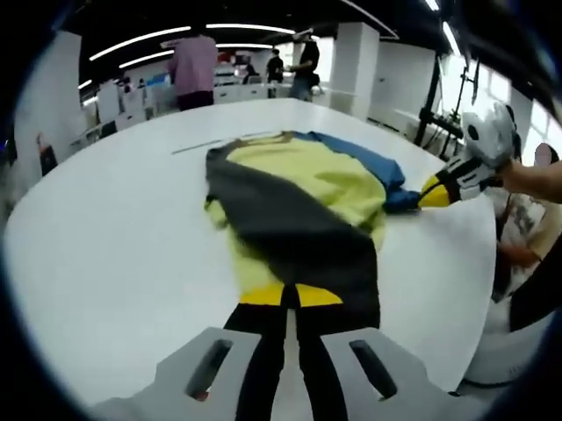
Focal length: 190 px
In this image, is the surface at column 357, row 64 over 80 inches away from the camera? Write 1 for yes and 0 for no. 1
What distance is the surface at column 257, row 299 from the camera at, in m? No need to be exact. 0.09 meters
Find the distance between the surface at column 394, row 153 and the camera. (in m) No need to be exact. 0.43 meters
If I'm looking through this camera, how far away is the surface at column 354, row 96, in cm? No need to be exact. 334 centimeters
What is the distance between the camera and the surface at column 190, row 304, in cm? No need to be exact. 13 centimeters
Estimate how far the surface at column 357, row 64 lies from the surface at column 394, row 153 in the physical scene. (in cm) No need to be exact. 408 centimeters
